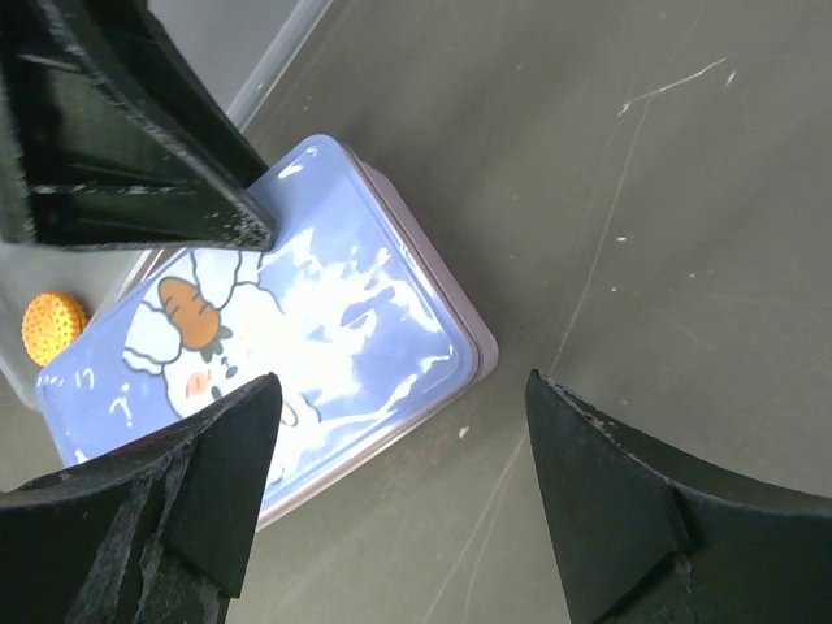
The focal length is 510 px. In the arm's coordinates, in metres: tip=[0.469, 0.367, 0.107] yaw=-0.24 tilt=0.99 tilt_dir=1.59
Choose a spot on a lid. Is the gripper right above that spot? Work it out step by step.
Lid: pixel (336, 311)
Where the gripper would land: (435, 380)
Gap right in the picture: about -0.040 m
Gap up in the picture: about 0.025 m
Picture right, in the arm's axes = (cos(yaw), sin(yaw)) = (cos(-0.24), sin(-0.24)) = (0.971, -0.238)
Picture up, in the arm's axes = (-sin(yaw), cos(yaw)) = (0.238, 0.971)
Move = gap right * picture right + gap up * picture up = -0.040 * (0.971, -0.238) + 0.025 * (0.238, 0.971) = (-0.033, 0.034) m
Target = tip + move = (0.469, 0.367) + (-0.033, 0.034) = (0.436, 0.401) m
Distance to move = sqrt((-0.033)^2 + 0.034^2) = 0.047 m
Lined up (within 0.02 m)? 0.047 >= 0.02, so no
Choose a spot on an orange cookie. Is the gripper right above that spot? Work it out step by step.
Orange cookie: pixel (56, 317)
Where the gripper would land: (435, 380)
Gap right in the picture: about -0.257 m
Gap up in the picture: about 0.028 m
Picture right, in the arm's axes = (cos(yaw), sin(yaw)) = (cos(-0.24), sin(-0.24)) = (0.971, -0.238)
Picture up, in the arm's axes = (-sin(yaw), cos(yaw)) = (0.238, 0.971)
Move = gap right * picture right + gap up * picture up = -0.257 * (0.971, -0.238) + 0.028 * (0.238, 0.971) = (-0.243, 0.088) m
Target = tip + move = (0.469, 0.367) + (-0.243, 0.088) = (0.226, 0.455) m
Distance to move = sqrt((-0.243)^2 + 0.088^2) = 0.258 m
Lined up (within 0.02 m)? 0.258 >= 0.02, so no
